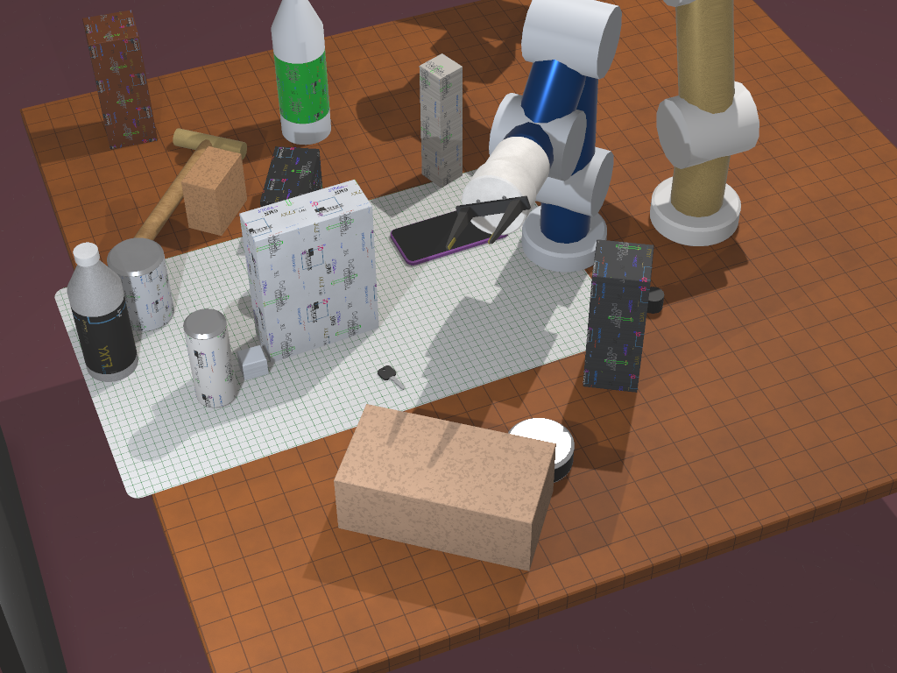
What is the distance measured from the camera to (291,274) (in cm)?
192.3

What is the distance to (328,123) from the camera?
233.6 centimetres

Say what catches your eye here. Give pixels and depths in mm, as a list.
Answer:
- can (210,357): 1891 mm

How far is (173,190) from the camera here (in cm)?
222.2

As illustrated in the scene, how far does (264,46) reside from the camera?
3784 mm

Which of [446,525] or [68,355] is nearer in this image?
[446,525]

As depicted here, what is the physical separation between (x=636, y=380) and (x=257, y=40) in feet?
6.987

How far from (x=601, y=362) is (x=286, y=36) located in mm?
680

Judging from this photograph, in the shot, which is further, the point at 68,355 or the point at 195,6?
the point at 195,6

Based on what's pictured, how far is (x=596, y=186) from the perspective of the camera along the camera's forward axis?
6.691 feet

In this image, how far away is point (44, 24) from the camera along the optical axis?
3.856 m

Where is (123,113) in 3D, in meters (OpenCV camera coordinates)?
(-0.487, -0.334, 2.290)

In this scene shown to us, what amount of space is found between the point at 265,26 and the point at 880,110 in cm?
151.5

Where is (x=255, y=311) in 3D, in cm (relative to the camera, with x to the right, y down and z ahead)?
(-25.3, -3.3, 200.4)

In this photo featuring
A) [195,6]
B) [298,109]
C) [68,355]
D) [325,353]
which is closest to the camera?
[325,353]

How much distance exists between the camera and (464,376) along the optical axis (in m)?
1.997

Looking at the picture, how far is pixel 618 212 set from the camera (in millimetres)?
2221

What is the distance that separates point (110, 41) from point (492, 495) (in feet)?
3.041
